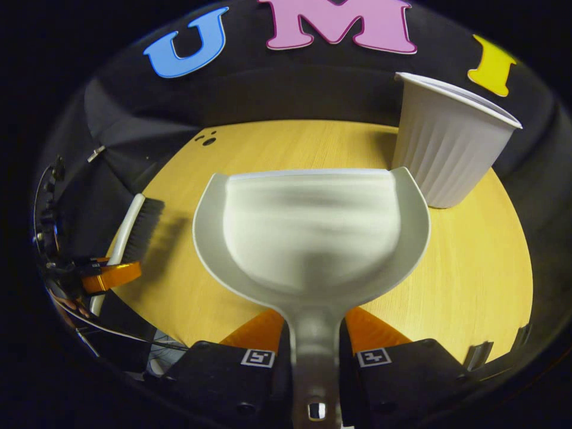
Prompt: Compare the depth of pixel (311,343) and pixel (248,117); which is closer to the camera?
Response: pixel (311,343)

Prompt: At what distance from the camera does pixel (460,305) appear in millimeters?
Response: 156

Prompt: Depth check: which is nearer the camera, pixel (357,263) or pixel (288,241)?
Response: pixel (357,263)

